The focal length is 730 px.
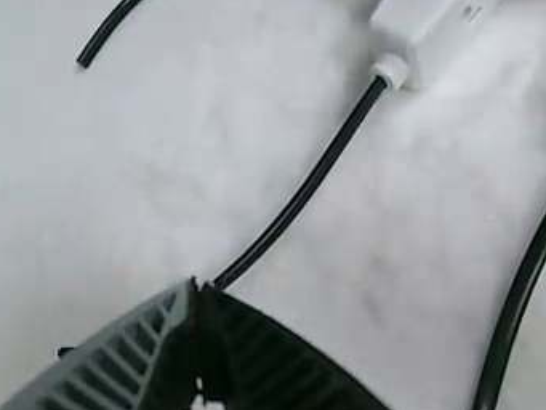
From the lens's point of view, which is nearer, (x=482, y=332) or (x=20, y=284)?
(x=482, y=332)

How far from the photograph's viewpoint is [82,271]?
0.694 feet

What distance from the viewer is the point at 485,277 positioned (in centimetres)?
18.5

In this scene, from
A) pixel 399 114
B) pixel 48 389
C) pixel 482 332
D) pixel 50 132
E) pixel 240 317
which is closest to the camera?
pixel 48 389

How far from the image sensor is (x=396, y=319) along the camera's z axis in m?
0.186

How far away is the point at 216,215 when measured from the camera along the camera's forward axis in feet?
0.686

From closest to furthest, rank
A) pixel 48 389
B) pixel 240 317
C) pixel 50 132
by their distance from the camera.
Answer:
pixel 48 389
pixel 240 317
pixel 50 132

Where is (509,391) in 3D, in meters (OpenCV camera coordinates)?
(0.054, 0.042, 0.174)

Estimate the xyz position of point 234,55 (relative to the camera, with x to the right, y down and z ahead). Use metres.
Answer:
(-0.012, -0.048, 0.231)

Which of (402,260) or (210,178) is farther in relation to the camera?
(210,178)

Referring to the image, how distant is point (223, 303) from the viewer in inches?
4.98

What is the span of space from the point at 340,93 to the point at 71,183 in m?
0.088

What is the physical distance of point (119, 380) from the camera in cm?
10.1

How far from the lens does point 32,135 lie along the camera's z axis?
23.7 centimetres

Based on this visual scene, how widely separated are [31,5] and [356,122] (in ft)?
0.458

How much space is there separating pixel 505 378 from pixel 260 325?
81 millimetres

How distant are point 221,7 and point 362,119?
0.238 feet

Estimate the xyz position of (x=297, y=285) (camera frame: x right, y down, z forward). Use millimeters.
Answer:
(6, 21, 195)

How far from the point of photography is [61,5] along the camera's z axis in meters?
0.259

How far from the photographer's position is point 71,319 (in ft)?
0.677

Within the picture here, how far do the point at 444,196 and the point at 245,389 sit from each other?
0.347 ft
